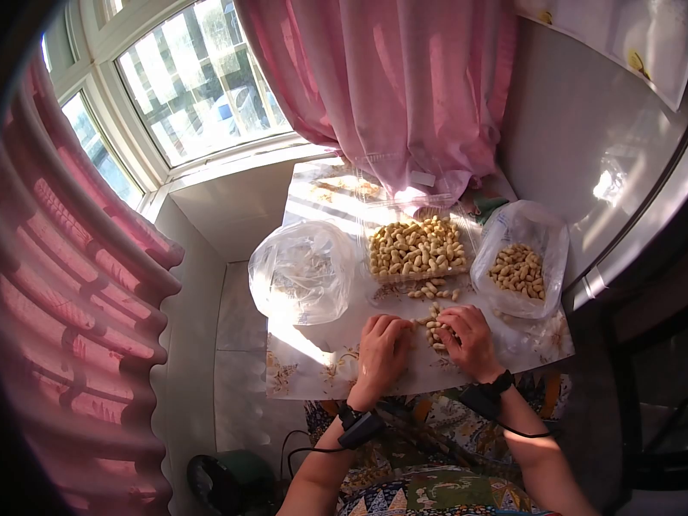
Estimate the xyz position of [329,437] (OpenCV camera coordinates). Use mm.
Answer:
(-33, 276, 339)

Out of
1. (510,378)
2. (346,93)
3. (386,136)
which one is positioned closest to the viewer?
(510,378)

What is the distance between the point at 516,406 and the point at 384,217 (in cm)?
46.7

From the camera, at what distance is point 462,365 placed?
0.36m

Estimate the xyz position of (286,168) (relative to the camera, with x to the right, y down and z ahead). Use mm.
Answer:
(-199, -295, 829)

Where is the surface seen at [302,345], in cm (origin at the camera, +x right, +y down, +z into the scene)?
(-7.9, 16.0, 46.6)

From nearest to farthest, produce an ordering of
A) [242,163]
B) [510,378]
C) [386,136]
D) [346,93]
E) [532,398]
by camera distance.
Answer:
[510,378], [532,398], [346,93], [386,136], [242,163]

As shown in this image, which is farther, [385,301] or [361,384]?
[385,301]

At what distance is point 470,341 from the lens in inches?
13.55

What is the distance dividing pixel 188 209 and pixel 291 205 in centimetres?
57.7

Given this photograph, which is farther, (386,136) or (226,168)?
(226,168)

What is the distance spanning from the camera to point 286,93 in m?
0.58

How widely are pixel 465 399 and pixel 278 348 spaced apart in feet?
1.12

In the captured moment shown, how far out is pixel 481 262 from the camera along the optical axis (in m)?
0.40

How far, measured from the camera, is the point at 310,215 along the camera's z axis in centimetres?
62.2

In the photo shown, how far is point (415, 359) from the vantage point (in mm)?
415

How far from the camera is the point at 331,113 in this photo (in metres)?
0.58

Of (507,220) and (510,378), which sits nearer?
(510,378)

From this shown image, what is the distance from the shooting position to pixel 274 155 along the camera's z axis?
823mm

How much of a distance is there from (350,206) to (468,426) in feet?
1.93

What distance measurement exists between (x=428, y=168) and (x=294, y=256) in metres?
0.39

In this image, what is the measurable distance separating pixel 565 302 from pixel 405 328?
35.0 centimetres

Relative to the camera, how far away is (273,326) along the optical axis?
0.49m
